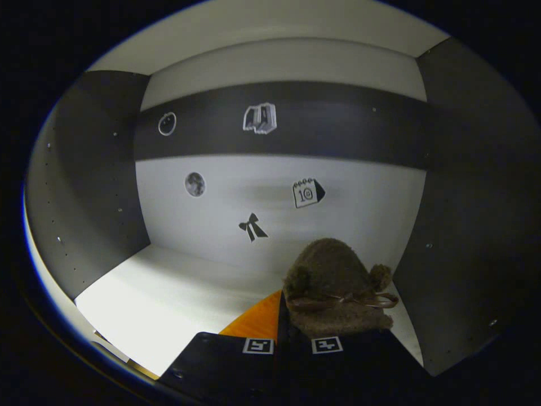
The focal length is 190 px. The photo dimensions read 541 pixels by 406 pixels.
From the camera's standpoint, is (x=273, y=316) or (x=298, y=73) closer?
(x=273, y=316)

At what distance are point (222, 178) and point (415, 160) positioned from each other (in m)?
0.269

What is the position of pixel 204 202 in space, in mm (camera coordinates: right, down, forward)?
(-103, -1, 264)

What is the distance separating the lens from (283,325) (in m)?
0.079

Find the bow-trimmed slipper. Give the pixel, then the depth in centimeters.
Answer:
(338, 294), 9.7 centimeters

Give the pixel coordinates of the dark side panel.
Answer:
[470,225]

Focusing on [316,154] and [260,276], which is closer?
[316,154]

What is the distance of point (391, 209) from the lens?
0.203 metres

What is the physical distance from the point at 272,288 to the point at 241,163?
0.207 m

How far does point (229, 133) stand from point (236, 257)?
21.8 cm

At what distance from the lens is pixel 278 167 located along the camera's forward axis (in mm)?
223

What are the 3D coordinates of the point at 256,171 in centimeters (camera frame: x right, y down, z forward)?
(-1.9, -4.6, 23.1)

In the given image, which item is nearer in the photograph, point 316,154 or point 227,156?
point 316,154

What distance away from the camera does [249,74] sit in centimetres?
19.1

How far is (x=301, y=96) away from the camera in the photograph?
188 millimetres

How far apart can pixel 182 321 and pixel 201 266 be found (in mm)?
131

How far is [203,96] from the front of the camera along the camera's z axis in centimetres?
21.3

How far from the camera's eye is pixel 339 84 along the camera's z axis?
171mm

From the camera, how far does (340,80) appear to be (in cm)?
16.9
